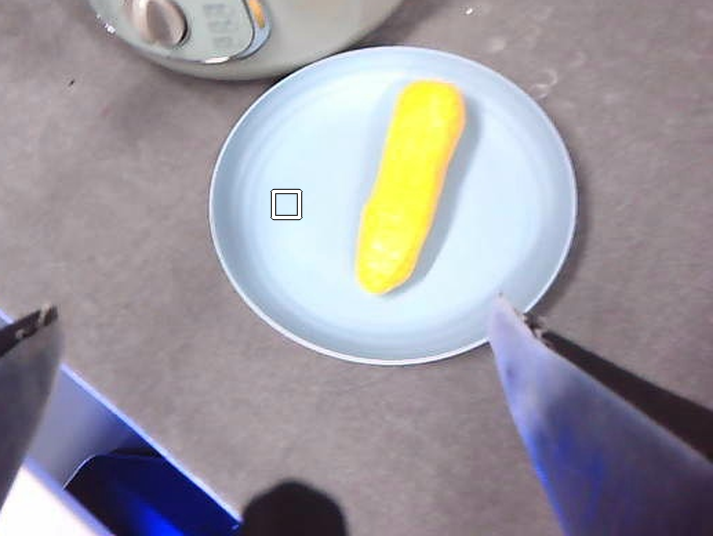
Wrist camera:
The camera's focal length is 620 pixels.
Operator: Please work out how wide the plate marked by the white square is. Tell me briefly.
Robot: About 20.0 centimetres across.
